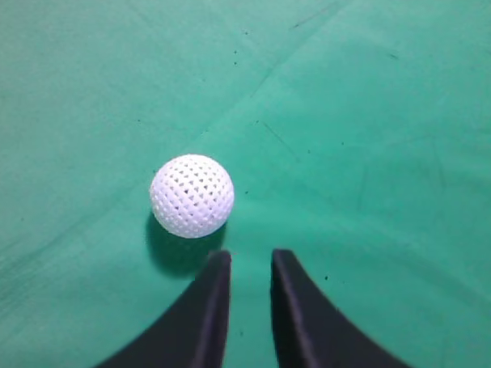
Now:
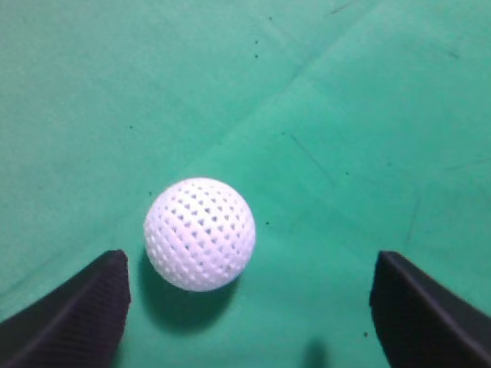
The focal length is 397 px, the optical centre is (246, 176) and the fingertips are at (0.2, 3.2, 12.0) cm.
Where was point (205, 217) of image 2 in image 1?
[195, 179]
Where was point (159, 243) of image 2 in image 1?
[161, 199]
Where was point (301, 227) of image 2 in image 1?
[273, 194]
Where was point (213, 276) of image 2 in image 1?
[200, 222]
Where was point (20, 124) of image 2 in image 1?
[55, 120]
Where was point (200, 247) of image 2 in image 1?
[191, 200]
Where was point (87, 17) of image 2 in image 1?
[105, 38]
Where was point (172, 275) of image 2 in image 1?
[170, 223]
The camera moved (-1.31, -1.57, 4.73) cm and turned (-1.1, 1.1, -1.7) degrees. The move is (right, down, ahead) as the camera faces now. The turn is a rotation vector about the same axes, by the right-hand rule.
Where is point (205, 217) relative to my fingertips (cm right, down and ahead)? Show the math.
Same point in image 1: (195, 179)
Lens distortion: small
With the camera's turn undone = (195, 179) rotated by (1.1, -1.1, 1.7) degrees = (187, 170)
Disparity in y = 170 - 217 = -47 px
Pixels from centre = 170 - 176 = -6 px
Depth = (focal length * move down - pixels from centre * move ahead) / disparity = (397 * (-1.57) - (-6) * 4.73) / (-47) = (-623.29 - (-28.38)) / (-47) = -594.91 / (-47) = 12.7 cm
Right of the camera = (x - centre x) * depth / focal length = (205 - 246) * 12.7 / 397 = -1.3 cm
Down from the camera = (y - centre y) * depth / focal length = (217 - 176) * 12.7 / 397 = 1.3 cm
From the fingertips = (right, down, depth) - fingertips = (-1.3, 1.3, 12.7) - (0.2, 3.2, 12.0) = (-1.5, -1.9, 0.7) cm
Between the fingers? maybe
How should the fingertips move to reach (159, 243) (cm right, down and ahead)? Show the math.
Same point in image 1: (161, 199)
Lens distortion: small
With the camera's turn undone = (161, 199) rotated by (1.1, -1.1, 1.7) degrees = (153, 189)
Disparity in y = 189 - 243 = -54 px
Pixels from centre = 189 - 176 = 13 px
Depth = (focal length * move down - pixels from centre * move ahead) / disparity = (397 * (-1.57) - 13 * 4.73) / (-54) = (-623.29 - 61.49) / (-54) = -684.78 / (-54) = 12.7 cm
Right of the camera = (x - centre x) * depth / focal length = (159 - 246) * 12.7 / 397 = -2.8 cm
Down from the camera = (y - centre y) * depth / focal length = (243 - 176) * 12.7 / 397 = 2.1 cm
From the fingertips = (right, down, depth) - fingertips = (-2.8, 2.1, 12.7) - (0.2, 3.2, 12.0) = (-3.0, -1.1, 0.7) cm
Between the fingers? maybe
